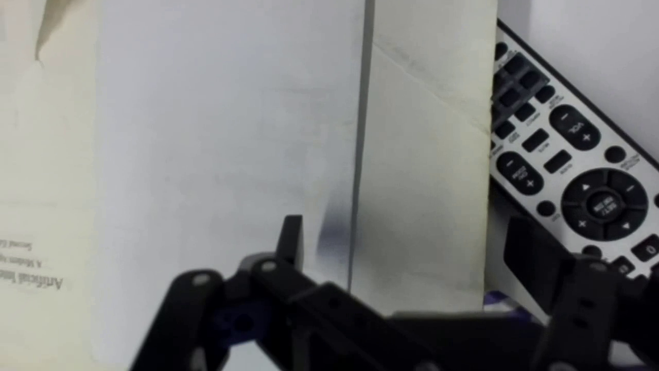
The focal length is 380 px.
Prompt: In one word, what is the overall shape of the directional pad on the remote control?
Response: Round

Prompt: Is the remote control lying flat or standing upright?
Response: The remote control is lying flat.

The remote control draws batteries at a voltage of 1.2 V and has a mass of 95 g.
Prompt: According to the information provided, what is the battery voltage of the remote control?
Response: The battery voltage of the remote control is 1.2 V.

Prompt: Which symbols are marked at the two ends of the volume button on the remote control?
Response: Plus and minus signs

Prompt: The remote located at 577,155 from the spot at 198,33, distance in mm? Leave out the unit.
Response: 172

